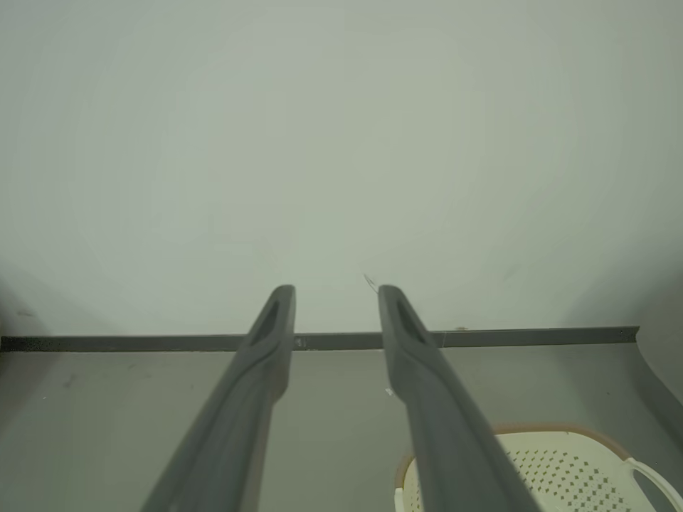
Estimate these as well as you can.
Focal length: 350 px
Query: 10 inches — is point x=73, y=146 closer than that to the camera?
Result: no
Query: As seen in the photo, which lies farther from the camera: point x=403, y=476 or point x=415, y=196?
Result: point x=415, y=196
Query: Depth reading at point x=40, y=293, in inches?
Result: 26.3
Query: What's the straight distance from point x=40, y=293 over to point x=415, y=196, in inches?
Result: 29.5
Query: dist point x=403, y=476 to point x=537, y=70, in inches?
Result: 21.0
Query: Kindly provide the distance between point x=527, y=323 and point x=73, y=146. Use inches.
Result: 34.0
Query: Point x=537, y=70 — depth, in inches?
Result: 17.3
